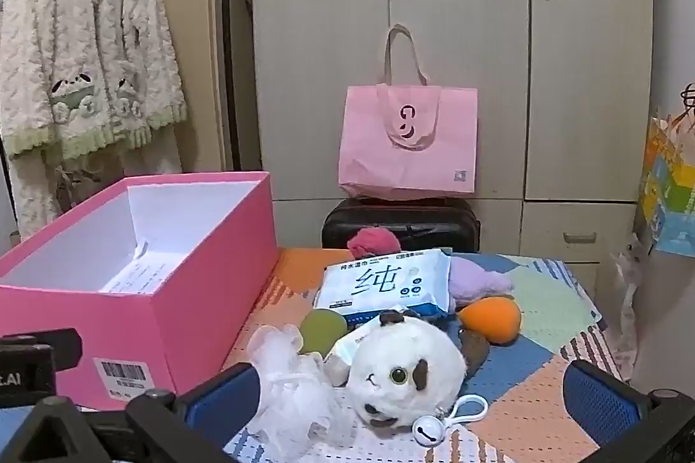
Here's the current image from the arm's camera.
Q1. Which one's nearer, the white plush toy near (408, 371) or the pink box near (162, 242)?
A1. It looks like the white plush toy is nearer.

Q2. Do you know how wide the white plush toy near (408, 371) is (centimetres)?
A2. 7.5 cm wide.

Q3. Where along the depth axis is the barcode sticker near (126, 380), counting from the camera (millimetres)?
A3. 287 mm from the camera.

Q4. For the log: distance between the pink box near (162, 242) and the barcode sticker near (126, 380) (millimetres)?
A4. It comes to 304 mm.

